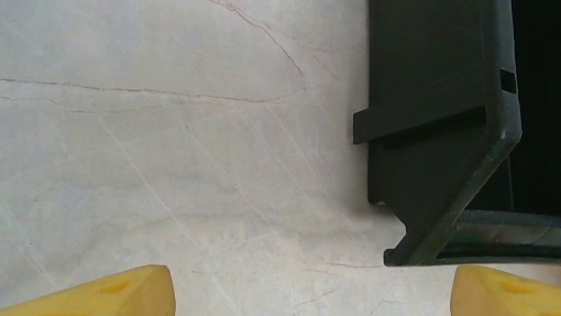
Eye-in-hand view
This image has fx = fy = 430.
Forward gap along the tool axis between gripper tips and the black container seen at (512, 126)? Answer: About 4.6 cm.
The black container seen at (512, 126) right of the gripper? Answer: yes
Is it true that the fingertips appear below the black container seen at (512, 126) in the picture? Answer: Yes.
